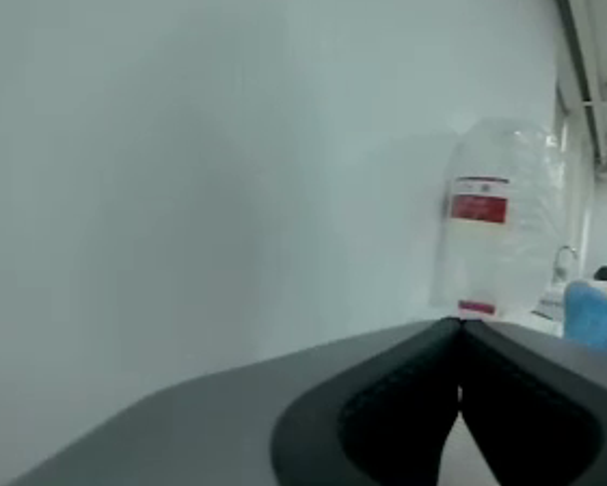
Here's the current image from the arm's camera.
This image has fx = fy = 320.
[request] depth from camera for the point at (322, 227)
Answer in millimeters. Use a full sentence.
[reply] The estimated depth of the point at (322, 227) from the camera is 560 mm.
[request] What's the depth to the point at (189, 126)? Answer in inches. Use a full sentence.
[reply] Relative to the camera, the point at (189, 126) sits at a depth of 15.9 in.
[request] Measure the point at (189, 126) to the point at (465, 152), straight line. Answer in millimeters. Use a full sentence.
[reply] The vector from the point at (189, 126) to the point at (465, 152) has a length of 587 mm.
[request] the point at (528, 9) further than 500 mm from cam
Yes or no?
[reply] Yes
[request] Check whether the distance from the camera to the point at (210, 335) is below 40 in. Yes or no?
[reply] Yes
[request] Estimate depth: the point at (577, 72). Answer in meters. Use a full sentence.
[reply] The distance from the camera to the point at (577, 72) is 2.002 m.
